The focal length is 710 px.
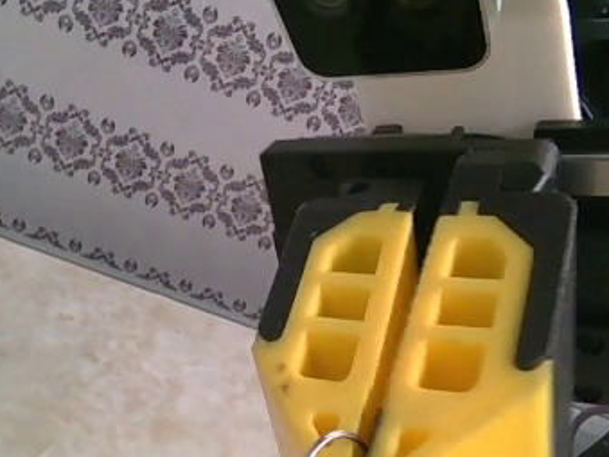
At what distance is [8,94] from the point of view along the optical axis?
0.675m

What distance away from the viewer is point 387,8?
13.8 centimetres

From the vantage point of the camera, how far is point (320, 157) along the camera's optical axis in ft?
0.553

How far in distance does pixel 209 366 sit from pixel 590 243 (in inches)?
18.06

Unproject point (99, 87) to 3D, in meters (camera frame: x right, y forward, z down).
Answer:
(-0.189, 0.668, -0.130)

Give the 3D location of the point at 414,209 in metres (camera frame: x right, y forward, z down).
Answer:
(0.023, 0.146, -0.004)

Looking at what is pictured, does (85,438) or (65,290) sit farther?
(65,290)

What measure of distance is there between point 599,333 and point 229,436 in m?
0.395

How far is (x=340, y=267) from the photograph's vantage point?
0.474 feet

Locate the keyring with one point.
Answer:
(329, 441)

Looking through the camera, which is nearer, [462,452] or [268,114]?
[462,452]

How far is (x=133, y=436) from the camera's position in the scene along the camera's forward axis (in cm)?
48.0

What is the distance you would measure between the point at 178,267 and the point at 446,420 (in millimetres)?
640

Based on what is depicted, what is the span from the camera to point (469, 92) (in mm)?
163

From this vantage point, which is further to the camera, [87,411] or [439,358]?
[87,411]

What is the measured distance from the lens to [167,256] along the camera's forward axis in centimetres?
73.0

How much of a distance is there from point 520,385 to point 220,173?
0.598 metres

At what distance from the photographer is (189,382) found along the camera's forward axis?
0.552 m
